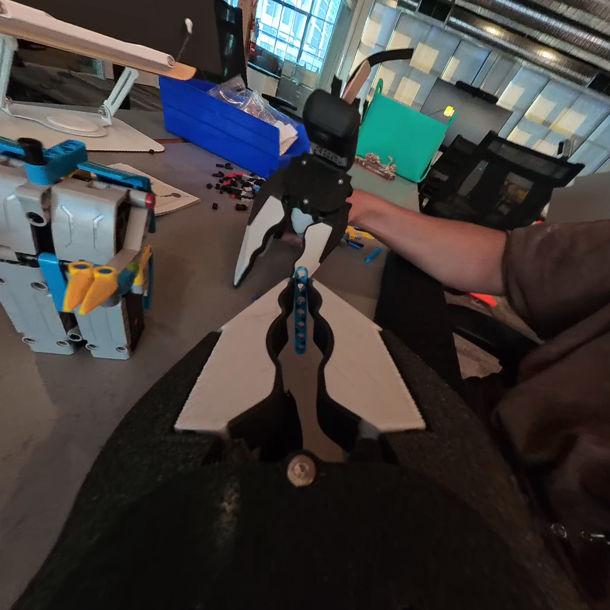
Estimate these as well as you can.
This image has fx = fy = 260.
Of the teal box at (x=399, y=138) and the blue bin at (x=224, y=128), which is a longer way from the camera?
The teal box is deeper.
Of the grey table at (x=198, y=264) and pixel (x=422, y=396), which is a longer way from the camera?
The grey table at (x=198, y=264) is deeper.
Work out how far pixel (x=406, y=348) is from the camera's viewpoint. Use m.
The depth is 0.088m.
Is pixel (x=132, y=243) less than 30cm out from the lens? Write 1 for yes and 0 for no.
1
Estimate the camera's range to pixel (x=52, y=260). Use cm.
The camera is 12.4cm from pixel (x=52, y=260).
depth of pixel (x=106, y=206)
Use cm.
11.9cm or so.
